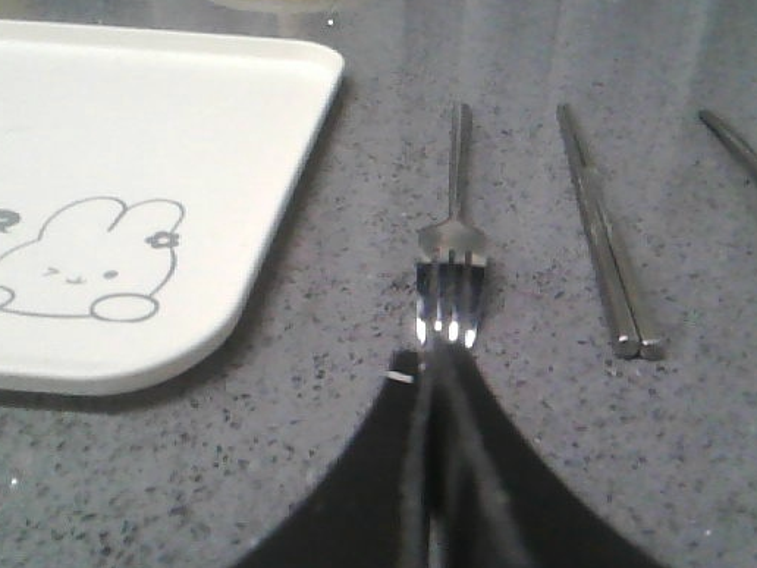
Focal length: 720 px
How far must the end effector move forward until its tips are level with the steel fork seen at <451, 216>? A rough figure will do. Write numbers in words.
One hundred sixty-five millimetres.
Tell me the sideways distance I'd have to cover to line up with the tray seen at <116, 163>. A rough figure will do. Write numbers in words.
Left one hundred thirty-four millimetres.
how much further forward from fingertips to the metal chopsticks seen at <603, 232>
A rough figure will do. Write numbers in words.
One hundred fifty-five millimetres.
Side offset from my fingertips to the steel fork seen at <451, 216>? A rough figure will do. Write numbers in words.
Right eight millimetres.
If the gripper moves 400 millimetres in the direction it points, is it still short of the tray seen at <116, 163>, or not? Yes or no?
No.
Could you work out how far sideways the hand must move to line up with the metal chopsticks seen at <603, 232>? A rough figure will do. Write numbers in words.
Right sixty-five millimetres.
